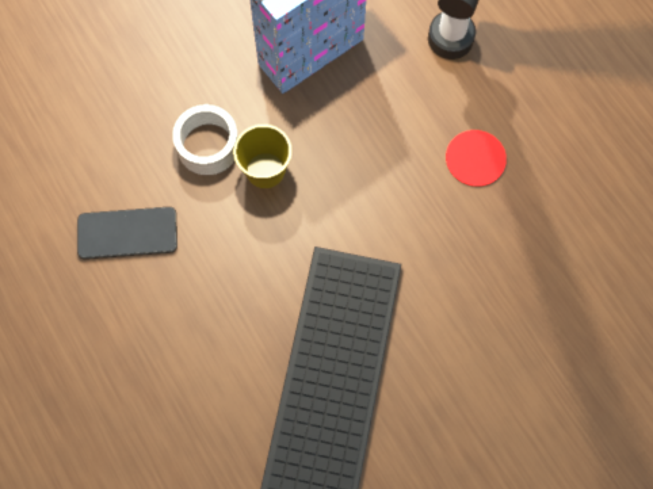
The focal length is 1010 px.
Need depth of the phone at (126, 232) from the camera. Use a full sentence.

The phone at (126, 232) is at a depth of 1.50 m.

quick q: the spot at (346, 277) under 3 m from the cam?

yes

Depth reading at the spot at (73, 155)? Use a full sentence.

The scene depth at the spot at (73, 155) is 1.54 m.

How far off is the spot at (289, 408) from whoever took this picture? Use a full sentence.

Along the camera's viewing axis, the spot at (289, 408) is 1.41 m out.

So how far away from us is the coaster at (476, 157) in this picture? Use a full sentence.

The distance from the camera to the coaster at (476, 157) is 1.54 m.

